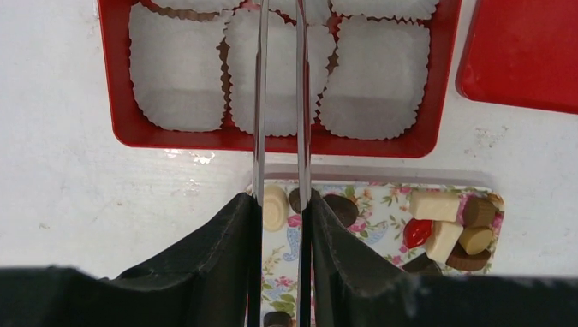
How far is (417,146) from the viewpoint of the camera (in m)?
0.24

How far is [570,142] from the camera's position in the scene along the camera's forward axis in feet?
0.95

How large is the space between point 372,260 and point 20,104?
0.31 metres

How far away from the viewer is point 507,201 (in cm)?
30.7

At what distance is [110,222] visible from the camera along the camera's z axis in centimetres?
31.6

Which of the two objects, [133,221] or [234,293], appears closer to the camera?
[234,293]

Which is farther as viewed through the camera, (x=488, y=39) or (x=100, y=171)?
(x=100, y=171)

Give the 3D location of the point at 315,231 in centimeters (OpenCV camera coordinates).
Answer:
(0.8, 1.9, 10.4)

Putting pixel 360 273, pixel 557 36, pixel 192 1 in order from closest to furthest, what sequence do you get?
pixel 360 273, pixel 192 1, pixel 557 36

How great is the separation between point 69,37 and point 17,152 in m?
0.11

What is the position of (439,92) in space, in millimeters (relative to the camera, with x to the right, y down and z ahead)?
(92, -43, 223)

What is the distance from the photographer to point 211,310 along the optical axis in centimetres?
7.4

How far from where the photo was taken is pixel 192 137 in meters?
0.25

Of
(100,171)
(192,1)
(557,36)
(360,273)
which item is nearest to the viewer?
(360,273)

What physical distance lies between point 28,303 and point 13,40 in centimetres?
30.9

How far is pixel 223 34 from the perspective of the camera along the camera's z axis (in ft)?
0.81

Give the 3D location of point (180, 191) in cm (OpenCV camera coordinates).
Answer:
(-8.9, 2.3, 30.6)

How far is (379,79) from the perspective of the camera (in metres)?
0.26

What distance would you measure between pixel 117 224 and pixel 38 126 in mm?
99

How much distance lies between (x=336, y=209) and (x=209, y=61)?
0.484ft

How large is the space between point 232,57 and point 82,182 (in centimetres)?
16.6

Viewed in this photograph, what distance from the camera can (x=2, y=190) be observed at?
307 mm

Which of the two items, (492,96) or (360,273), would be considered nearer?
(360,273)
